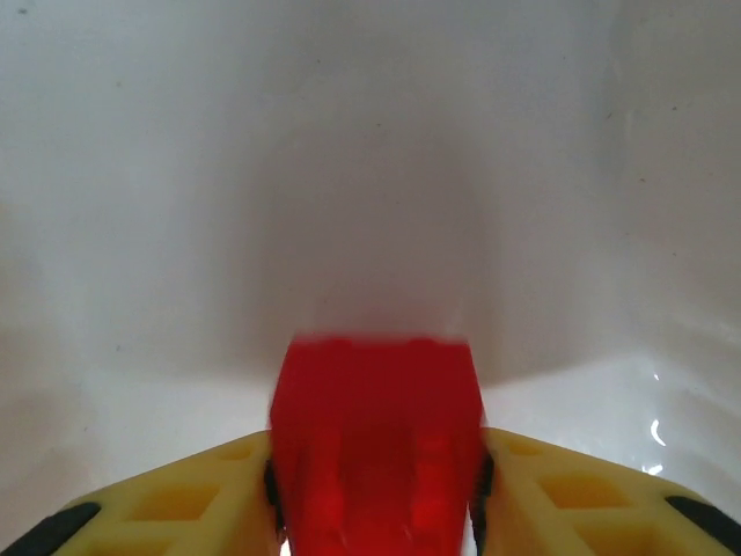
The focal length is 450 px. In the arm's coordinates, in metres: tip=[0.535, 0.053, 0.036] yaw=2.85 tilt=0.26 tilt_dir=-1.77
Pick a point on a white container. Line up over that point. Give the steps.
White container: at (372, 151)
Where the gripper would land: (379, 449)
Error right in the picture ≈ -0.002 m
Error up in the picture ≈ 0.061 m
Picture right, in the arm's axes = (cos(yaw), sin(yaw)) = (cos(2.85), sin(2.85)) = (-0.958, 0.287)
Picture up, in the arm's axes = (-sin(yaw), cos(yaw)) = (-0.287, -0.958)
Move = error right * picture right + error up * picture up = -0.002 * (-0.958, 0.287) + 0.061 * (-0.287, -0.958) = (-0.016, -0.059) m
Goal = tip + move = (0.535, 0.053) + (-0.016, -0.059) = (0.519, -0.006) m
Length of the move = sqrt((-0.016)^2 + (-0.059)^2) = 0.061 m
Lined up to begin with (within 0.02 m)? 0.061 >= 0.02, so no
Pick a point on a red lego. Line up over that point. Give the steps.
Red lego: at (376, 441)
Where the gripper would land: (379, 449)
Error right in the picture ≈ -0.001 m
Error up in the picture ≈ 0.010 m
Picture right, in the arm's axes = (cos(yaw), sin(yaw)) = (cos(2.85), sin(2.85)) = (-0.958, 0.287)
Picture up, in the arm's axes = (-sin(yaw), cos(yaw)) = (-0.287, -0.958)
Move = error right * picture right + error up * picture up = -0.001 * (-0.958, 0.287) + 0.010 * (-0.287, -0.958) = (-0.002, -0.010) m
Goal = tip + move = (0.535, 0.053) + (-0.002, -0.010) = (0.533, 0.043) m
Length of the move = sqrt((-0.002)^2 + (-0.010)^2) = 0.010 m
Lined up to begin with (within 0.02 m)? 0.010 < 0.02, so yes
